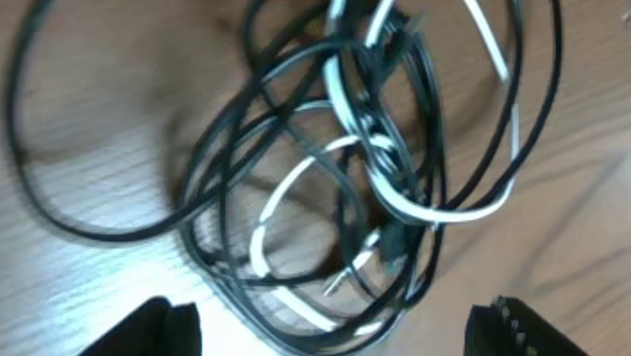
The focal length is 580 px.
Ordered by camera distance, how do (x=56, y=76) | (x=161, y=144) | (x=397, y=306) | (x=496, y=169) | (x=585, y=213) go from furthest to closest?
1. (x=585, y=213)
2. (x=496, y=169)
3. (x=397, y=306)
4. (x=161, y=144)
5. (x=56, y=76)

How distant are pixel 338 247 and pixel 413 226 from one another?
3.6cm

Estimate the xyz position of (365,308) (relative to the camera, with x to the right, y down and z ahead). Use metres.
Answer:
(0.024, 0.063, 0.288)

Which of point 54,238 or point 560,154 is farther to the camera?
point 560,154

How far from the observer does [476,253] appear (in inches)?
12.30

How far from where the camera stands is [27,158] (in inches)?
8.49

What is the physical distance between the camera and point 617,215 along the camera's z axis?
35.4cm

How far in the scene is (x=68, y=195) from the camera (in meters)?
0.22

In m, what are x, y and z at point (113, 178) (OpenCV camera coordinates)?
(-0.078, 0.000, 0.229)

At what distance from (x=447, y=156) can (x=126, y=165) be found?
0.505 ft

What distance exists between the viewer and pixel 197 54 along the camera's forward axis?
0.23 metres

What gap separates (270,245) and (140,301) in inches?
2.30

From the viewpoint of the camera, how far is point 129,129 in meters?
0.23

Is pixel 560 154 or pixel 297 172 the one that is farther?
pixel 560 154

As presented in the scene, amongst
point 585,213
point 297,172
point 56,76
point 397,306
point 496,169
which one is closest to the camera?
point 56,76

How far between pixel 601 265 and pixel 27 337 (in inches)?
12.28

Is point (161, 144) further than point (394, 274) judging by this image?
No

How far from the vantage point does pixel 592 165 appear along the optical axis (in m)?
0.34

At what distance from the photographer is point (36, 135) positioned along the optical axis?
0.705 ft

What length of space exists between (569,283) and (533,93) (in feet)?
0.39

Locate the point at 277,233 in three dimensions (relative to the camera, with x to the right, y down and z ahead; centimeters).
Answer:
(-1.7, 2.4, 26.3)

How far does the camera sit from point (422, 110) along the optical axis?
27.8 cm

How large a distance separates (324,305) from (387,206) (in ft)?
0.20
